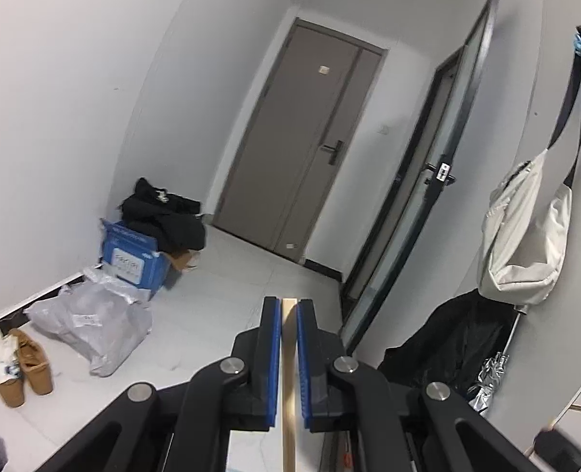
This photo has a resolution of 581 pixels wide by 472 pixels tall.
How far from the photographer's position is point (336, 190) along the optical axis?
7.745ft

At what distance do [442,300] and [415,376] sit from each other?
1.154 ft

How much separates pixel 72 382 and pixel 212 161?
1.805 metres

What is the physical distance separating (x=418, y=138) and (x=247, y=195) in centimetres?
142.8

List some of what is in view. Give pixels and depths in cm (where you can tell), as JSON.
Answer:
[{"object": "blue box", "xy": [132, 259], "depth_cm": 111.5}, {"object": "pale wooden chopstick", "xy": [290, 413]}, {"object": "grey plastic bag", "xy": [94, 326], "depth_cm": 72.2}, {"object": "white bag", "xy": [522, 240], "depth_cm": 43.0}, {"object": "brown door", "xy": [301, 148], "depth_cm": 231.8}]

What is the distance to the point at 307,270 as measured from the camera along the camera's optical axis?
8.078 ft

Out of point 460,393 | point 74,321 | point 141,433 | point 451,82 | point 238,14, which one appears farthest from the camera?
point 451,82

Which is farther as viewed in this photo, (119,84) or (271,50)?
(271,50)

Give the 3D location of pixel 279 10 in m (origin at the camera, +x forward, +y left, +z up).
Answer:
(1.860, 0.079, 1.784)

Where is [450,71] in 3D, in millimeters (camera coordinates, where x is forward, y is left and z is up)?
(1573, -1089, 1107)

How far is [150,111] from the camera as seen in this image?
1.079 metres

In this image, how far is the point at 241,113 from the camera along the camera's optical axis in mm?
2229

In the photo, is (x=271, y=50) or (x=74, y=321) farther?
(x=271, y=50)

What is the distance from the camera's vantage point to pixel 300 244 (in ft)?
8.203

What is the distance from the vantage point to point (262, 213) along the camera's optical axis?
246.9 cm

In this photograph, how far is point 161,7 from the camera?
0.769 m

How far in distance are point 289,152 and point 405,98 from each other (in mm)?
1067

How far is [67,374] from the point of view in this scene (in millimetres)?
628
